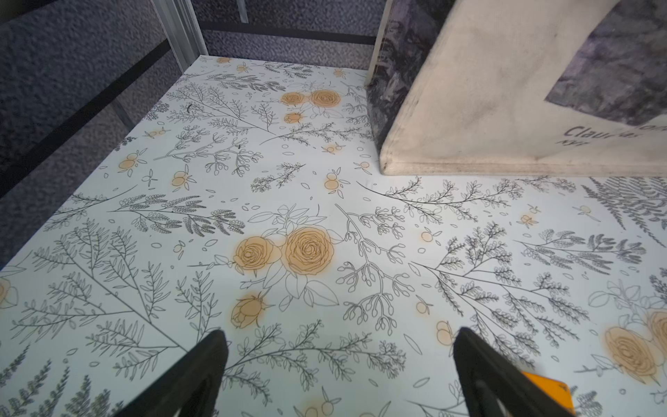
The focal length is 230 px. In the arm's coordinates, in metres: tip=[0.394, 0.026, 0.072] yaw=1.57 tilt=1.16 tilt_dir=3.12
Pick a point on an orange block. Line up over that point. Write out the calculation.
Orange block: pixel (557, 390)
Spot straight below the gripper: (332, 364)
Error right in the picture ≈ 0.120 m
Error up in the picture ≈ -0.013 m
Picture right, in the arm's axes = (cos(yaw), sin(yaw)) = (cos(1.57), sin(1.57)) = (0.001, 1.000)
Picture up, in the arm's axes = (-sin(yaw), cos(yaw)) = (-1.000, 0.001)
Move = error right × picture right + error up × picture up = 0.120 × (0.001, 1.000) + (-0.013) × (-1.000, 0.001) = (0.013, 0.120) m
Target = tip + move = (0.394, 0.026) + (0.013, 0.120) = (0.407, 0.146) m
Length of the move = √(0.013² + 0.120²) = 0.121 m
Lined up to begin with (within 0.02 m)? 0.121 ≥ 0.02, so no
